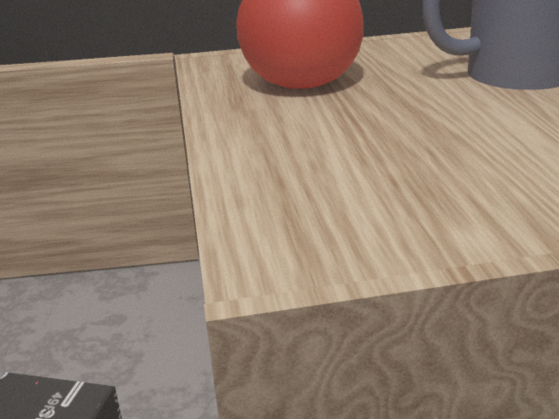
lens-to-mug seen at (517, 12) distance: 16 inches.
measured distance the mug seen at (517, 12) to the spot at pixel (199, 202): 9 inches.
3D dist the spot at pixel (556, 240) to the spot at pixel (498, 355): 2 inches.
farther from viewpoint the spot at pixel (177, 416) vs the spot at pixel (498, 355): The spot at pixel (177, 416).
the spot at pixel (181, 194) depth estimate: 23 inches.
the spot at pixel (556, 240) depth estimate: 11 inches.
